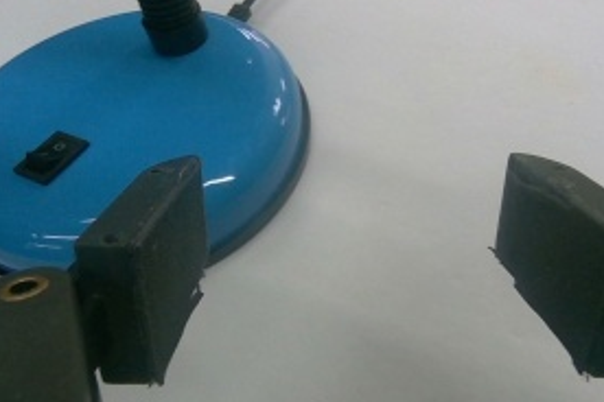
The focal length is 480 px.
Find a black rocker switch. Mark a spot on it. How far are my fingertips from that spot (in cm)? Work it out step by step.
Where the fingertips would meet: at (356, 228), depth ≈ 11.2 cm
Black rocker switch: at (47, 160), depth ≈ 16.0 cm
Ahead = object depth − fingertip depth = 16.0 − 11.2 = 4.8 cm
Right of the fingertips ≈ -10.1 cm
Down from the fingertips ≈ -1.9 cm
Total distance = √(ahead² + right² + down²) = √(4.8² + (-10.1)² + (-1.9)²) = 11.3 cm
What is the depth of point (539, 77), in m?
0.214
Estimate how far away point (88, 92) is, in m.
0.184
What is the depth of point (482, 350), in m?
0.139
